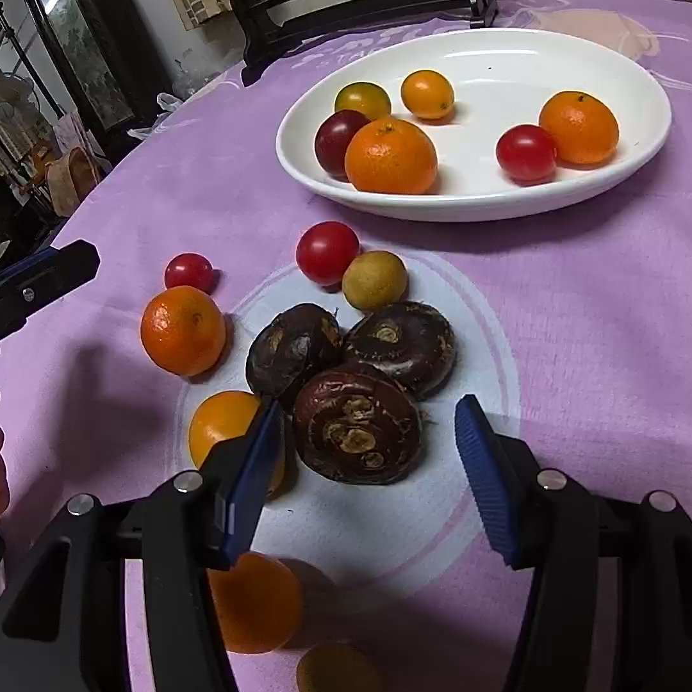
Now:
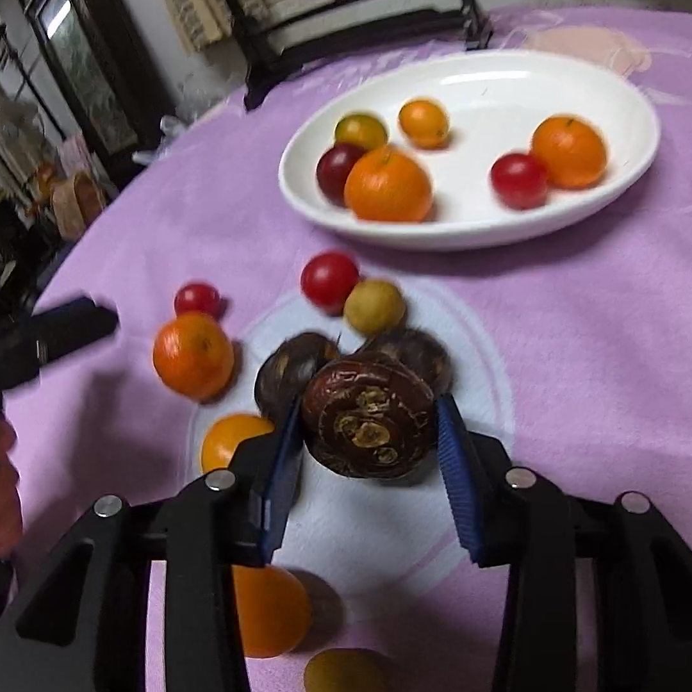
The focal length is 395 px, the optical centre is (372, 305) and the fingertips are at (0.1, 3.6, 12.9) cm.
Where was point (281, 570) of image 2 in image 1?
[272, 560]
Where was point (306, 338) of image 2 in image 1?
[302, 312]
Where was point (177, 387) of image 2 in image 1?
[165, 363]
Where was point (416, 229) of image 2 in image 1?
[419, 200]
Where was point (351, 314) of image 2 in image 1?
[349, 288]
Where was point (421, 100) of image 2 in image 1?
[425, 72]
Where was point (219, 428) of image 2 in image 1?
[209, 405]
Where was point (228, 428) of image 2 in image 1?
[218, 406]
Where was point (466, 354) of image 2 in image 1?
[470, 332]
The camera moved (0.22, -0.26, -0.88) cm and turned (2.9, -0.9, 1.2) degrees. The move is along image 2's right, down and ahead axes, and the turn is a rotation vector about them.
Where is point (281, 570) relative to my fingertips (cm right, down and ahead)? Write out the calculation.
In image 1: (272, 560)
Lens distortion: too large to triangulate
Depth by eye ≈ 10.7 cm
Right of the camera ≈ -3.0 cm
Down from the camera ≈ 8.8 cm
Offset = (right, down, depth) − fingertips = (-3.0, 8.8, 10.7) − (0.1, 3.6, 12.9) = (-3.1, 5.2, -2.2) cm
Between the fingers? no
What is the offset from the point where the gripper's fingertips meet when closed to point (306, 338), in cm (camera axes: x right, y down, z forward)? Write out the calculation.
In image 1: (302, 312)
Lens distortion: small
Corrected for the turn = (302, 312) rotated by (-2.9, 0.9, -1.2) degrees = (309, 333)
Disparity in y = 333 − 338 = -5 px, too small to triangulate
Depth by eye ≈ 15.8 cm
Right of the camera = (x − centre x) × depth / focal length = (306 − 372) × 15.8 / 395 = -2.6 cm
Down from the camera = (y − centre y) × depth / focal length = (338 − 305) × 15.8 / 395 = 1.3 cm
Offset = (right, down, depth) − fingertips = (-2.6, 1.3, 15.8) − (0.1, 3.6, 12.9) = (-2.7, -2.3, 2.9) cm
Between the fingers? no
